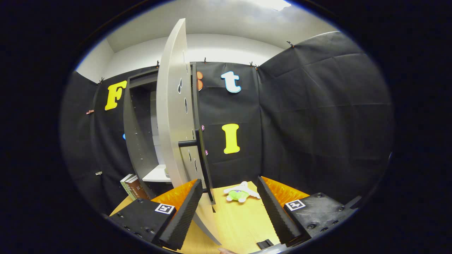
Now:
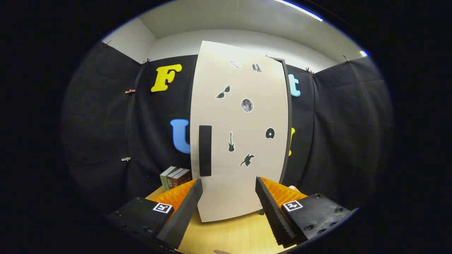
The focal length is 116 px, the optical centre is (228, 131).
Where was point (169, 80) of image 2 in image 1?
[118, 97]
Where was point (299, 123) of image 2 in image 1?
[244, 118]
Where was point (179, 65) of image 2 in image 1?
[125, 82]
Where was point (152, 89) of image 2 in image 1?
[106, 108]
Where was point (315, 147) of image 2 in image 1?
[266, 139]
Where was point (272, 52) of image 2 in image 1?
[212, 52]
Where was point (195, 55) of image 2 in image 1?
[138, 70]
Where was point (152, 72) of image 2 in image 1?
[105, 91]
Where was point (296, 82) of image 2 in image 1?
[236, 78]
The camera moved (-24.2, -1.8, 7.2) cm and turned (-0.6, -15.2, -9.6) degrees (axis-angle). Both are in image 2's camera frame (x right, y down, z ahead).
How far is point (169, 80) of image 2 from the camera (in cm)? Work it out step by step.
Same point in image 1: (118, 97)
Lens distortion: too large to triangulate
Estimated depth ≈ 79.6 cm
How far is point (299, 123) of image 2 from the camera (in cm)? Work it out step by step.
Same point in image 1: (244, 118)
Lens distortion: too large to triangulate
Estimated depth ≈ 99.5 cm
